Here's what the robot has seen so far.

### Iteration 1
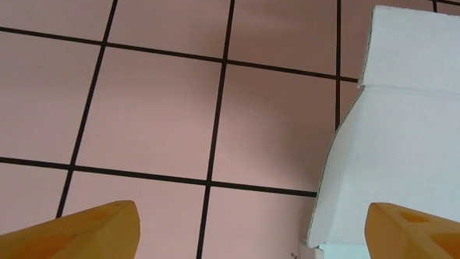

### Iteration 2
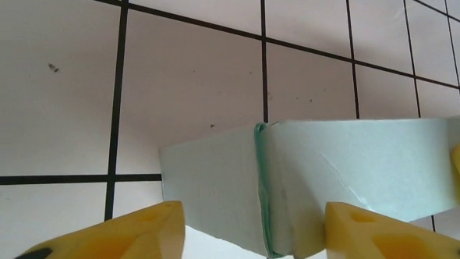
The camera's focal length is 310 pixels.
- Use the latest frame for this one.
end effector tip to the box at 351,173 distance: 3.7 cm.
